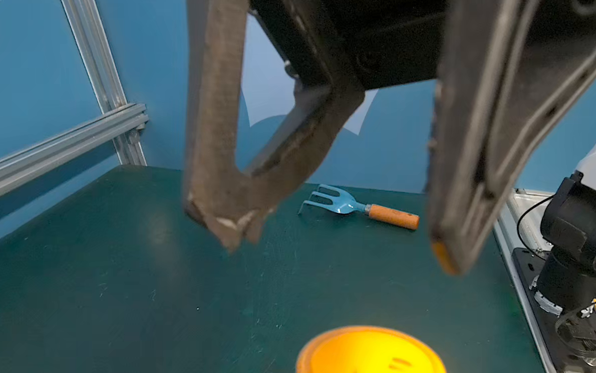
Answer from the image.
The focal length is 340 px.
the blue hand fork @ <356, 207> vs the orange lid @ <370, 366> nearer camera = the orange lid
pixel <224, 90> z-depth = 0.09 m
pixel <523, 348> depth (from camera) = 0.31 m
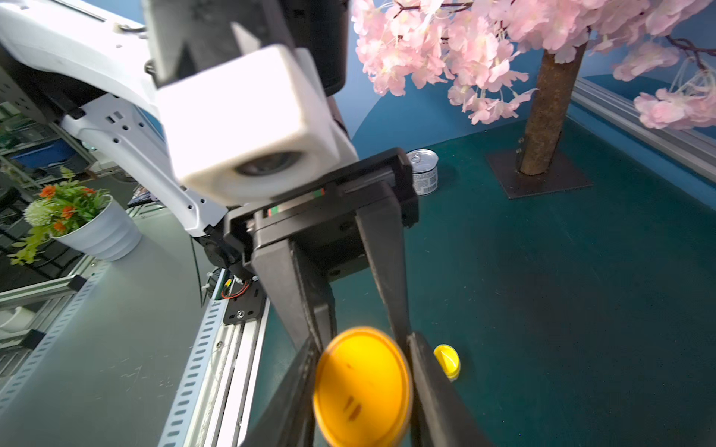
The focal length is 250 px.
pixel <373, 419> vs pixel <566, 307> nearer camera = pixel <373, 419>
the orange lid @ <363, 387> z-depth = 0.07 m
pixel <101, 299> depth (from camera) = 0.57 m
